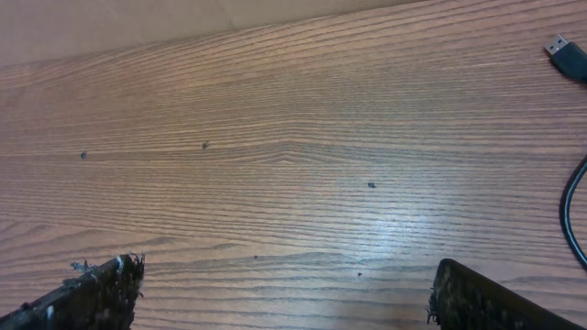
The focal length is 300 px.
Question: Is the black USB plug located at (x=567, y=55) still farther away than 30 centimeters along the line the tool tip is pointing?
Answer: no

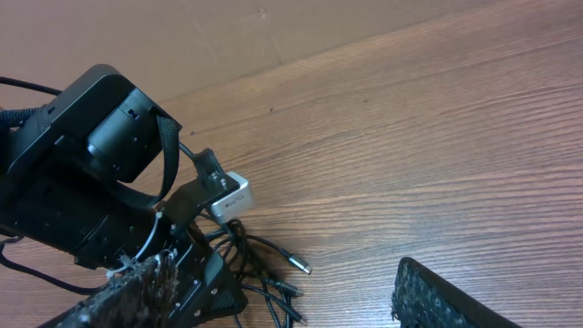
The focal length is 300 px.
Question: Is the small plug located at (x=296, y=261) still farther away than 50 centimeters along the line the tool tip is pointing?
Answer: no

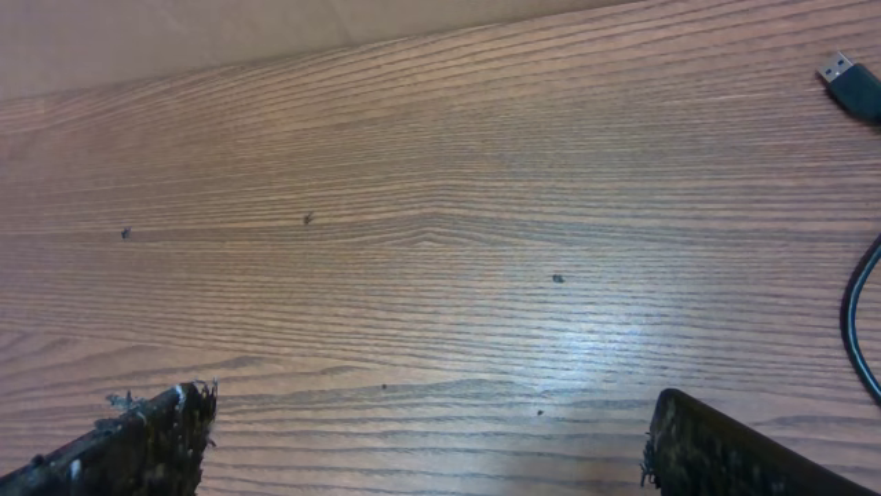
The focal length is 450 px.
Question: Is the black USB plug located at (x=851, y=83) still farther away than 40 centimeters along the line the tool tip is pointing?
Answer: no

